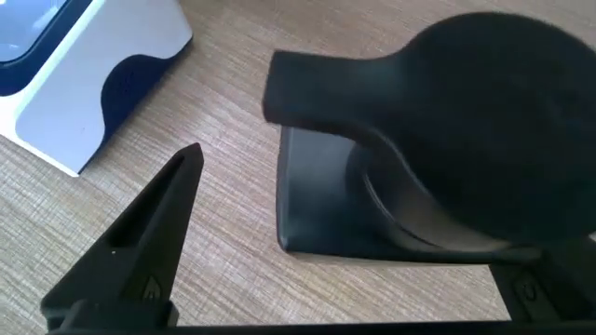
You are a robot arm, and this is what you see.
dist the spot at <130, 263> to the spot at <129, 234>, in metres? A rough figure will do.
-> 0.01 m
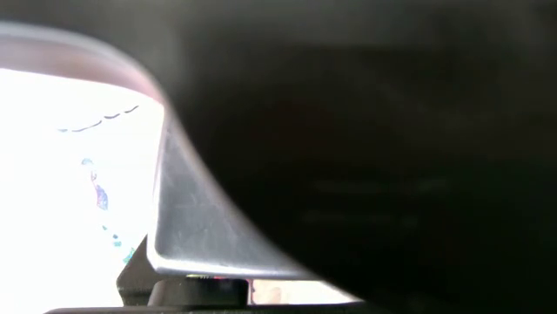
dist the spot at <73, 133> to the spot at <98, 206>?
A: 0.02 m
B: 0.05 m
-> B
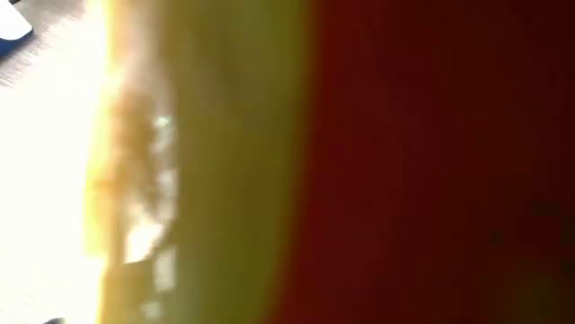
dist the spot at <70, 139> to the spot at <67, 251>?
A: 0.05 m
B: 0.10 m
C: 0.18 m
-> B
